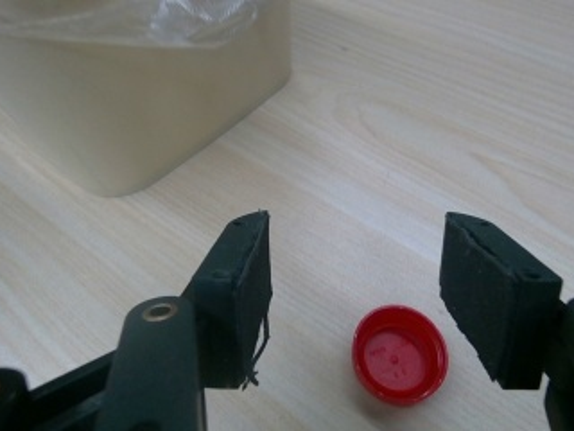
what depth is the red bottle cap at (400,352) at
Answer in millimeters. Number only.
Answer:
139
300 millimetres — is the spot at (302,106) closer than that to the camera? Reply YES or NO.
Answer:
YES
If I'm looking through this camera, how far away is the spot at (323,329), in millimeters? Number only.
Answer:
150
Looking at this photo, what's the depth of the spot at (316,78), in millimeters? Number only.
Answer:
237
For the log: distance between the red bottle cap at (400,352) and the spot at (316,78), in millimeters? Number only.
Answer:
168
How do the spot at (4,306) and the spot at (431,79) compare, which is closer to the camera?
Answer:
spot at (4,306)
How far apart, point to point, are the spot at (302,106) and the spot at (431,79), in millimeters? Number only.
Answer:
82
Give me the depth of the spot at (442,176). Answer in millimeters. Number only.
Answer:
187
